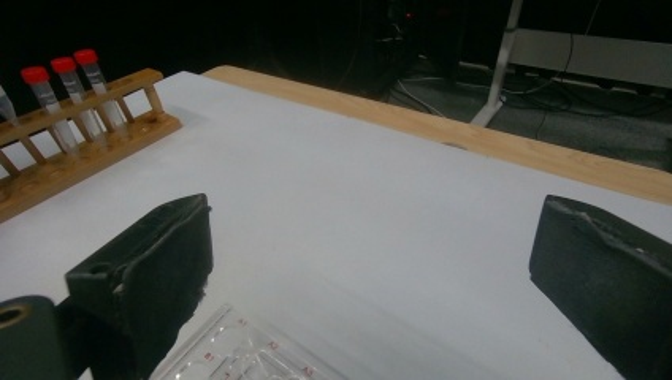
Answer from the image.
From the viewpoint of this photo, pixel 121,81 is 453 millimetres away.
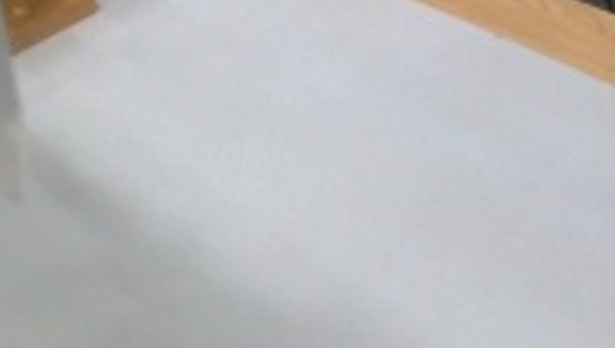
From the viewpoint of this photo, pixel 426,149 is 400 millimetres away.
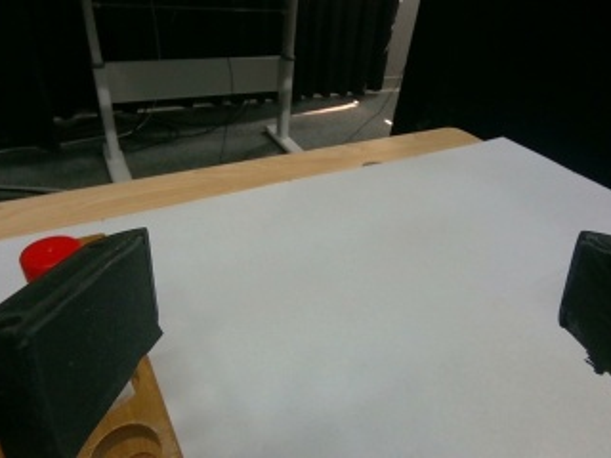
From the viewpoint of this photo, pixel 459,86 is 1379 millimetres away.
